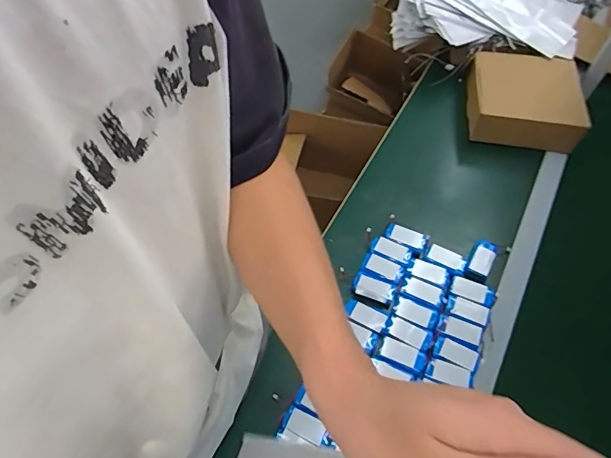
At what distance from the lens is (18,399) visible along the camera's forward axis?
0.226 meters

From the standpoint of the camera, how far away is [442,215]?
0.819m

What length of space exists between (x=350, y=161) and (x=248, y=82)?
3.165 ft

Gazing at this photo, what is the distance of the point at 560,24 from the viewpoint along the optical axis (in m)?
0.968

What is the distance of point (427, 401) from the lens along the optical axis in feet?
0.719

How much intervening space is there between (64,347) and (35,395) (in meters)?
0.027

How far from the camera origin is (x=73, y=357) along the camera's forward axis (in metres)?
0.247

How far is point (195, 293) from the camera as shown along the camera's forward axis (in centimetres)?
35.7

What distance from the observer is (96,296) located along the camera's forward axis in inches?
9.50

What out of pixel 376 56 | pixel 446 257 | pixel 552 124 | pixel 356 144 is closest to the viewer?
pixel 446 257

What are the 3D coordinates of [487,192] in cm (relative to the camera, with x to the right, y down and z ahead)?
(34.1, -6.8, 86.6)

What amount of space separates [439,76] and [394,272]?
534mm

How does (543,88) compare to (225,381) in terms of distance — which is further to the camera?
(543,88)

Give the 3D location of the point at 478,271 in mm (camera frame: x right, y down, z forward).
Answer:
(280, 70, 752)

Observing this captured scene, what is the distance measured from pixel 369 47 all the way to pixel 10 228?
1547 millimetres

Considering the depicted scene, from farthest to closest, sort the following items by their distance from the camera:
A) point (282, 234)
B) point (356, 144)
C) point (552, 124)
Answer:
1. point (356, 144)
2. point (552, 124)
3. point (282, 234)

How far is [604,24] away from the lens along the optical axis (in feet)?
3.724

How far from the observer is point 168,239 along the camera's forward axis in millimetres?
300

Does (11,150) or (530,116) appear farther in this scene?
(530,116)

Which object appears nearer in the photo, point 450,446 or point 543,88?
point 450,446

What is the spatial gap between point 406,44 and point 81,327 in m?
1.010

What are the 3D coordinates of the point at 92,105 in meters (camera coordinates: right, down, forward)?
(-0.100, -0.058, 0.214)

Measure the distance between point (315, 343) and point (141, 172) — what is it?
14.3cm
